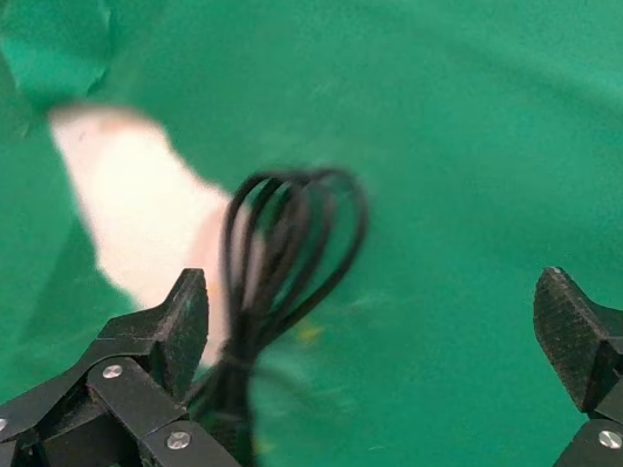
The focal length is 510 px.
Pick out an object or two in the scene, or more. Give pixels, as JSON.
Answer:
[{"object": "power cord", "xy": [294, 252]}]

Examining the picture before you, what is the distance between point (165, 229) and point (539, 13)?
0.779 feet

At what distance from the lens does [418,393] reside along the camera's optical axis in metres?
0.27

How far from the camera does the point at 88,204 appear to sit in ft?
1.00

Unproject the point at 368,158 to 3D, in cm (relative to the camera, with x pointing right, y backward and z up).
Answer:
(3.2, -28.0, 4.1)

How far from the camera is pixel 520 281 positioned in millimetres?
266

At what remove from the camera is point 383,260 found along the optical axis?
0.904 feet

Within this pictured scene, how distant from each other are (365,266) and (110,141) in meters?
0.16

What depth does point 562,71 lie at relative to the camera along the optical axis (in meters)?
0.27

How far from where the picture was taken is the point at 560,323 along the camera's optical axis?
13.4cm

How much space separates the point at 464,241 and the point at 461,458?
11.6 cm

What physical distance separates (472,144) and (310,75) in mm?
97

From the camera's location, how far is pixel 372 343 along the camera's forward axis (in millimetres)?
273

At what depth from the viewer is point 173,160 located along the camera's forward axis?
29.7 cm

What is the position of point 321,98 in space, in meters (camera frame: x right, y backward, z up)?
(0.006, -0.286, 0.074)
